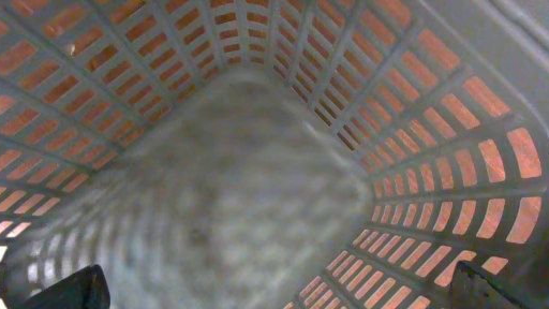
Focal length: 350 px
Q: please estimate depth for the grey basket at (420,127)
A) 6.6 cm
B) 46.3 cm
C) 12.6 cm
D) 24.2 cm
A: D) 24.2 cm
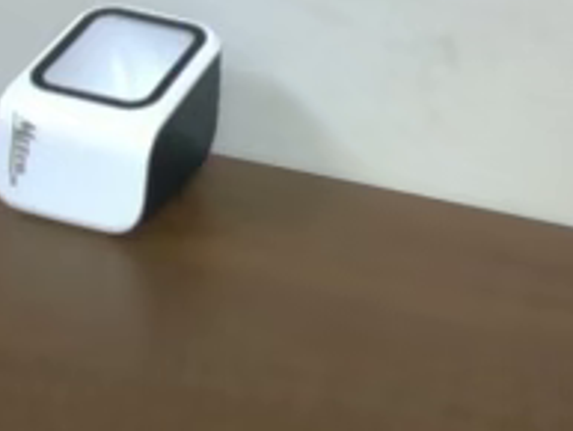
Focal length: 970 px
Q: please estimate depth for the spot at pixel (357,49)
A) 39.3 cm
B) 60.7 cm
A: B) 60.7 cm
